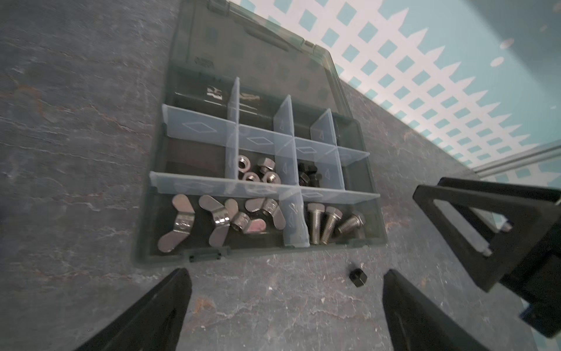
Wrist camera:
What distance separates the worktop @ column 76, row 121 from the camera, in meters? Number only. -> 0.197
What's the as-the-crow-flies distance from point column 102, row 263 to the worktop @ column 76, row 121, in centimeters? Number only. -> 13.4
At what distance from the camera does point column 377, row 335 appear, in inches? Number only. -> 10.8
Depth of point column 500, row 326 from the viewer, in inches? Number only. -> 16.8
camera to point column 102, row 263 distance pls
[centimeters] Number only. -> 17.1
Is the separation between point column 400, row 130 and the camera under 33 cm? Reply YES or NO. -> NO
